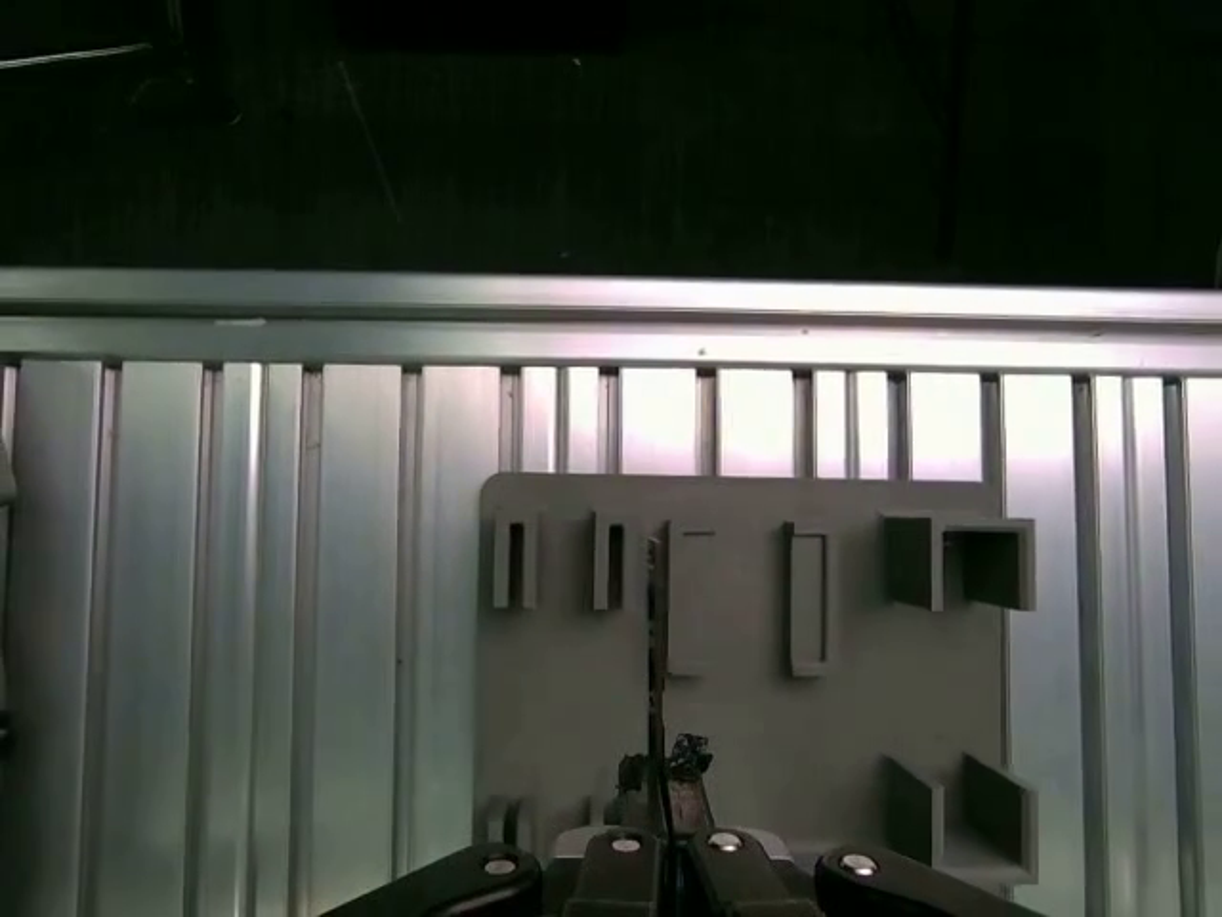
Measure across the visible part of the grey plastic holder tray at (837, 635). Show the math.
Actual size: about 20.8 cm
Opposite edges: (480, 674), (1005, 685)
Apparent size = sqrt((1005 - 480)^2 + (685 - 674)^2) = 525 px
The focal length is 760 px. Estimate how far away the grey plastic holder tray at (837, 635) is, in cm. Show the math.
Depth = focal length * actual size / apparent size = 760 * 20.8 / 525 = 30.1 cm
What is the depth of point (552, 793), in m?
0.290
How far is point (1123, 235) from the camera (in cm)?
116.0
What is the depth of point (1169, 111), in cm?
118.4
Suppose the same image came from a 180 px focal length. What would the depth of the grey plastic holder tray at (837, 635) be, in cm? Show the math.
Depth = focal length * actual size / apparent size = 180 * 20.8 / 525 = 7.1 cm
